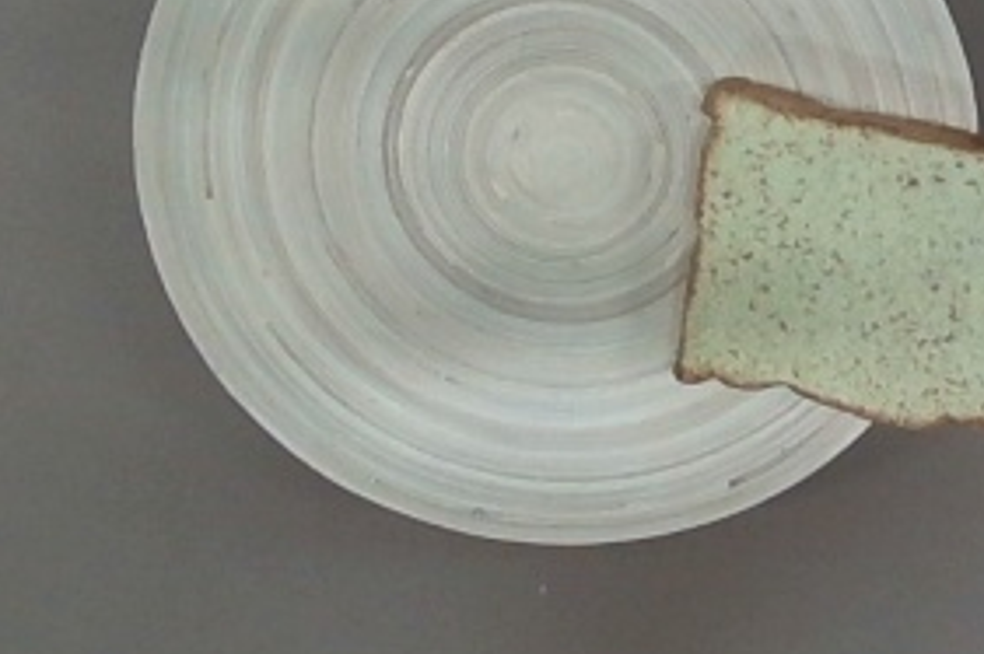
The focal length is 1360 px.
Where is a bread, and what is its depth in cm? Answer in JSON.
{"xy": [891, 271], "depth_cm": 48.4}
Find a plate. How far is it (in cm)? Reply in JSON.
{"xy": [446, 19], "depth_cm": 49.3}
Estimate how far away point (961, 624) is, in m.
0.601
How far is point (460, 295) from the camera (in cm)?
52.7
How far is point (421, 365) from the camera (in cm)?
53.1
